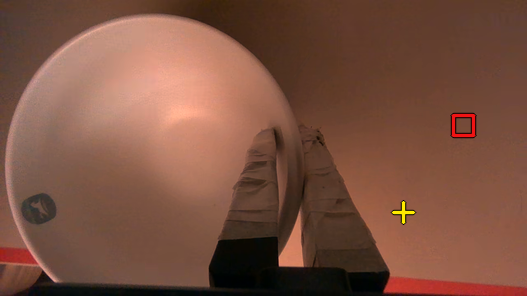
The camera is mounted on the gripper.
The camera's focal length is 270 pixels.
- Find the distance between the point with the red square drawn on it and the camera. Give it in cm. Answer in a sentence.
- In camera coordinates, the point with the red square drawn on it has a depth of 17.4 centimetres.
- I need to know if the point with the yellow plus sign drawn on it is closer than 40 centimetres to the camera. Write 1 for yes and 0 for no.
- 1
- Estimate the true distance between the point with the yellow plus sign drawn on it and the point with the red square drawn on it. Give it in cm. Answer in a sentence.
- Measured point to point, the point with the yellow plus sign drawn on it and the point with the red square drawn on it are 6.9 centimetres apart.
